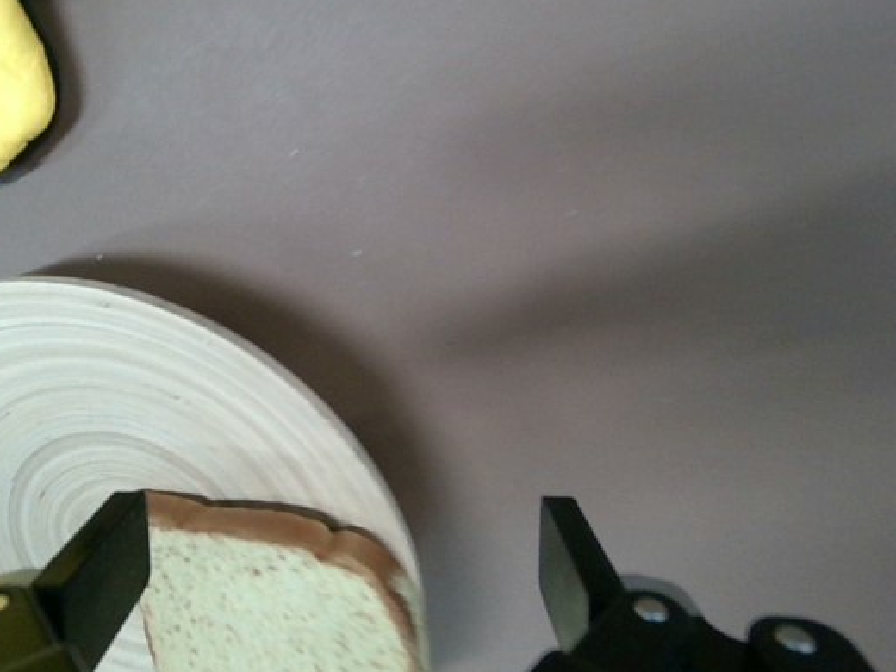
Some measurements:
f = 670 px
- From what the wrist cam shows, up or down to be dead-on the bread slice? Reply in plain English.
- Looks like down.
- The bread slice, left of the hand or right of it? Reply in plain English.
- The bread slice? left.
- What distance is the plate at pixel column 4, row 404 from the robot's fingertips? Reply in plain English.
- My estimate: 21.1 centimetres.
- Along the approach direction, how far is the bread slice past the fingertips? Reply in plain English.
- Around 10.3 centimetres to go.
